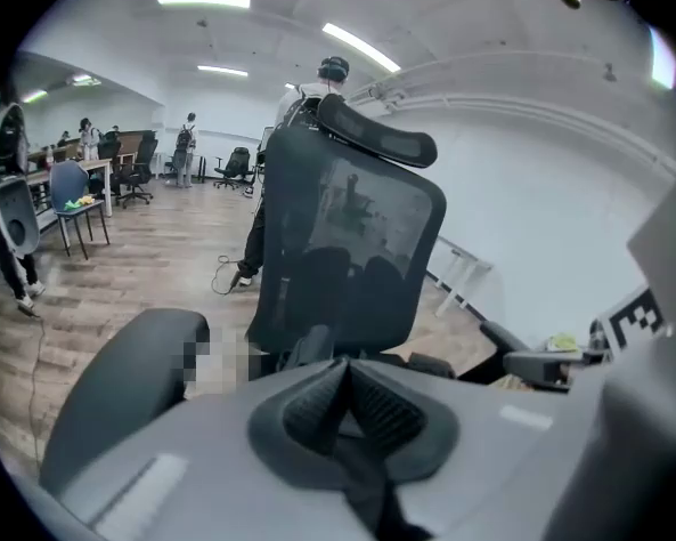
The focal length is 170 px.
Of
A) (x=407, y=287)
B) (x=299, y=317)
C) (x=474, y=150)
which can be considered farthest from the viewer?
(x=474, y=150)

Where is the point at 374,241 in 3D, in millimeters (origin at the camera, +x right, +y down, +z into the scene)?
(91, -73, 423)

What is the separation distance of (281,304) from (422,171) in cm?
342.7

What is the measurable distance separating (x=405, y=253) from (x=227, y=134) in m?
6.133

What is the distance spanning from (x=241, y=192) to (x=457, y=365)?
503.9cm

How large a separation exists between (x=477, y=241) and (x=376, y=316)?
244.9 cm

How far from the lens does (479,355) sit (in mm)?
1259

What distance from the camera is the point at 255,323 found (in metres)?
0.360

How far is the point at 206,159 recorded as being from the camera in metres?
3.818

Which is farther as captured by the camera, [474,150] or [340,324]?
[474,150]

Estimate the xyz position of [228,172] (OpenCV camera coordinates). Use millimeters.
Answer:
(-2767, -2471, 3611)

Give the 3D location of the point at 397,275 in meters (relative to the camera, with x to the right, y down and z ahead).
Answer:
(0.162, 0.014, 0.456)

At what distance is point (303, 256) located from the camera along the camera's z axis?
37.2 cm

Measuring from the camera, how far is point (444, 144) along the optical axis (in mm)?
2309

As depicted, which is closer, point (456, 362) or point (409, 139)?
point (409, 139)

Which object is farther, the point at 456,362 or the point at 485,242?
the point at 485,242

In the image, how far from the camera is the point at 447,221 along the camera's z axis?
2.364m

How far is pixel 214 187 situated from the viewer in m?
3.582

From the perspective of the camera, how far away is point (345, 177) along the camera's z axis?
1.249 ft

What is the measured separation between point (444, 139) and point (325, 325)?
3602mm

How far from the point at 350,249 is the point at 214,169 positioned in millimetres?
4949

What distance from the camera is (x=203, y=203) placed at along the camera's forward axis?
2.407 m

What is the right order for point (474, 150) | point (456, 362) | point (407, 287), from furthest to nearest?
point (474, 150)
point (456, 362)
point (407, 287)
